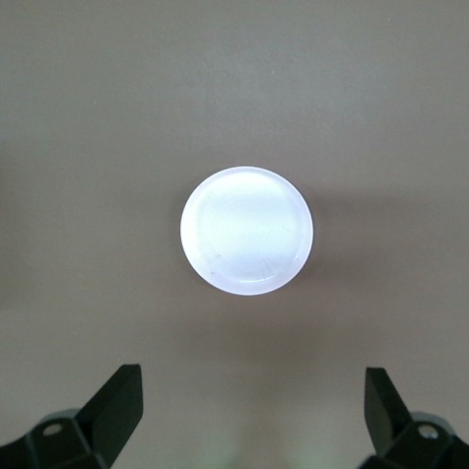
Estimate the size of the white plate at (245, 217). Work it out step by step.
True size: about 18.4 cm
Edge pixels: (200, 184), (293, 277)
Size in the image = sqrt((293 - 200)^2 + (277 - 184)^2) = 132 px
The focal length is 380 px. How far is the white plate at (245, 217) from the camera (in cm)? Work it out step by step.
Distance from the camera = focal length * true size / size in the image = 380 * 18.4 / 132 = 53.0 cm
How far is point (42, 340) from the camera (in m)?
0.60
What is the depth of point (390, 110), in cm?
50.9
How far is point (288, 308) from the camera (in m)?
0.58
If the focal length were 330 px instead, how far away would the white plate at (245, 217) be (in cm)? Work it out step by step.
Distance from the camera = focal length * true size / size in the image = 330 * 18.4 / 132 = 46.0 cm
